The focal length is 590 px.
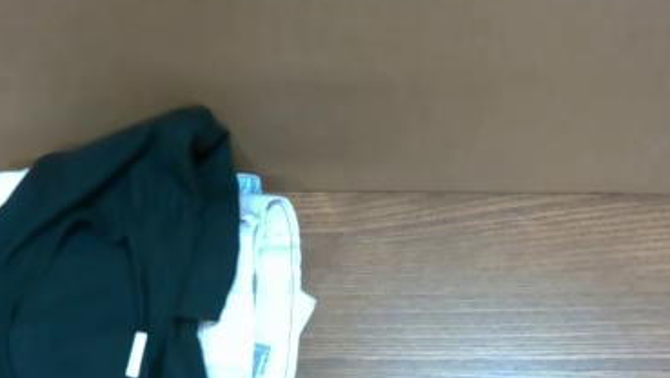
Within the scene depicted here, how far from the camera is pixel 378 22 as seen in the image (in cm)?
36.1

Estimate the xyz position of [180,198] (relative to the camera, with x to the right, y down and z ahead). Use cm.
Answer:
(-10.8, 0.7, 41.6)

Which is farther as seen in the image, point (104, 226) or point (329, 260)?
point (329, 260)

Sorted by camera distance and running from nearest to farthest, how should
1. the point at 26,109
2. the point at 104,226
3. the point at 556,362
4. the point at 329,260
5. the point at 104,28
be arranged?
the point at 104,28 → the point at 104,226 → the point at 26,109 → the point at 556,362 → the point at 329,260

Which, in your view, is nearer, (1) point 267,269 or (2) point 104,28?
(2) point 104,28

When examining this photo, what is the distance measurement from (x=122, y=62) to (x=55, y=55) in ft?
0.140

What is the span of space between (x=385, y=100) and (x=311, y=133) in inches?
2.97

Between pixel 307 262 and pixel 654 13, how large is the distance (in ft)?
1.121

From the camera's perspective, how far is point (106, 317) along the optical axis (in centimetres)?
37.4

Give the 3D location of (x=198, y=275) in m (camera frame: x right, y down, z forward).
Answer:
(-0.093, 0.060, 0.404)

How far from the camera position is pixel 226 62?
0.399 metres

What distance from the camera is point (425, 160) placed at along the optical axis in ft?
1.701

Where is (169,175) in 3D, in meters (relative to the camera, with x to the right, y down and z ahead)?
(-0.116, -0.009, 0.419)

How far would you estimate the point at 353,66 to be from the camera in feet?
1.313

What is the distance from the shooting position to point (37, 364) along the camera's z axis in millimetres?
364

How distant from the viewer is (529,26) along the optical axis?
0.360 m

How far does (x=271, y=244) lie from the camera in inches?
18.97

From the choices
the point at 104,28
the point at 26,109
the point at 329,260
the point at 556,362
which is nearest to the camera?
the point at 104,28

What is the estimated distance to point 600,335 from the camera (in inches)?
20.01

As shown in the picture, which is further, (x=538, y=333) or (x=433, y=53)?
(x=538, y=333)

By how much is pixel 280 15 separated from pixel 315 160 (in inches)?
7.26

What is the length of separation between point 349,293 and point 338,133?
5.91 inches

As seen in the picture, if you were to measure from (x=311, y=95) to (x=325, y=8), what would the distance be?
0.089 m
